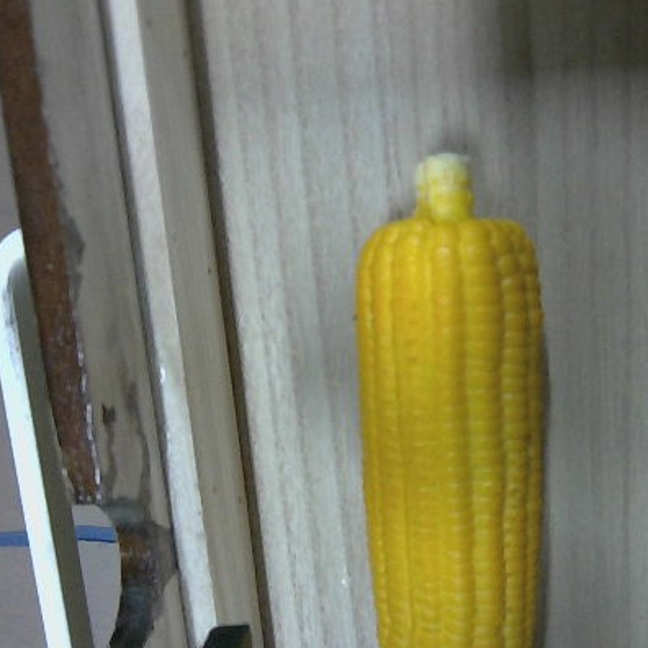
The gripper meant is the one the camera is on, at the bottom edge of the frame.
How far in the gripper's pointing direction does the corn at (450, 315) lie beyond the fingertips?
3.2 centimetres from the fingertips.
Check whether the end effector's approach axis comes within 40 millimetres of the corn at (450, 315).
Nope
